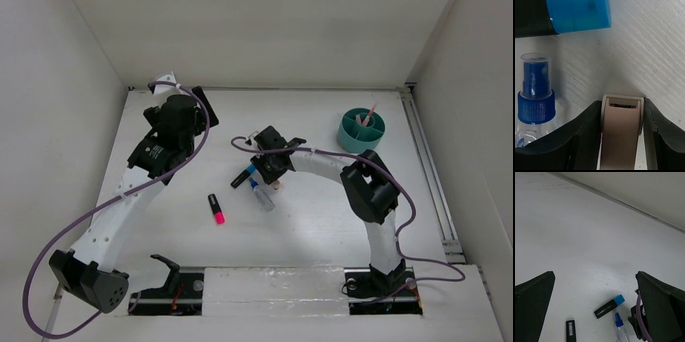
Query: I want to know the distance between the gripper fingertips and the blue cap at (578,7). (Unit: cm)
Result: 7.3
